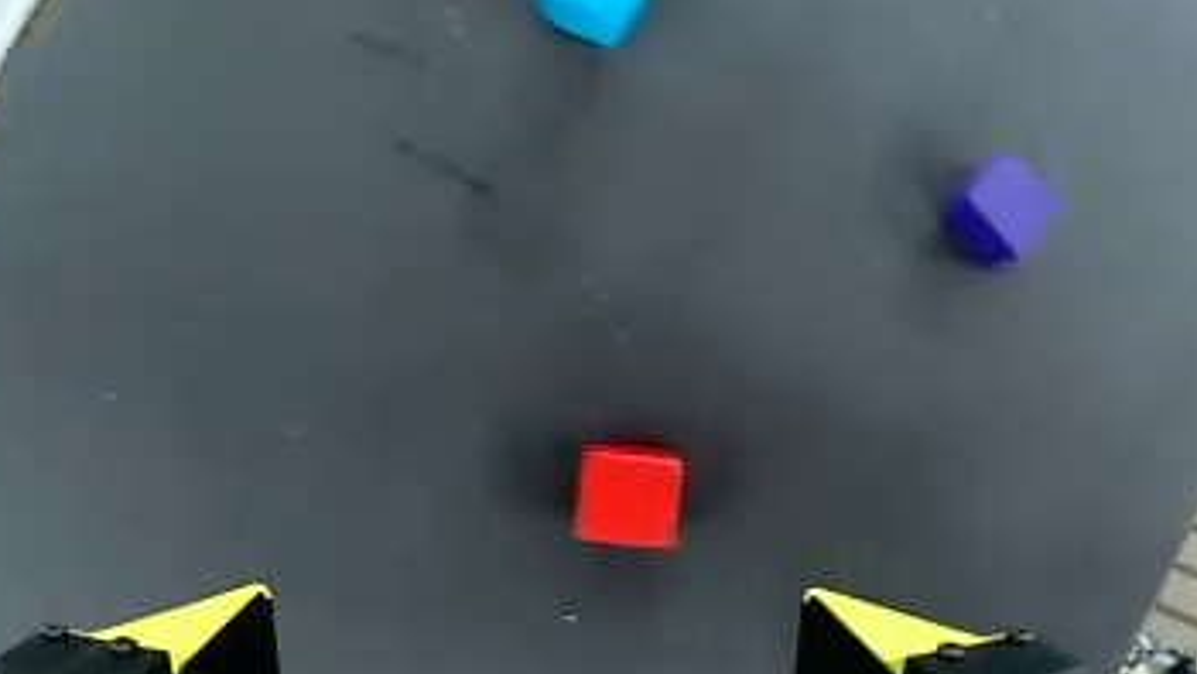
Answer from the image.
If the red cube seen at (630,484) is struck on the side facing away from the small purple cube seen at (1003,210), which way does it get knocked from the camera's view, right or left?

right

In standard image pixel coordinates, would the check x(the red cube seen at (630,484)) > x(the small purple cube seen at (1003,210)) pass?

no

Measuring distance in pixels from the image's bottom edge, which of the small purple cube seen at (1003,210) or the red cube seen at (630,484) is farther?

the small purple cube

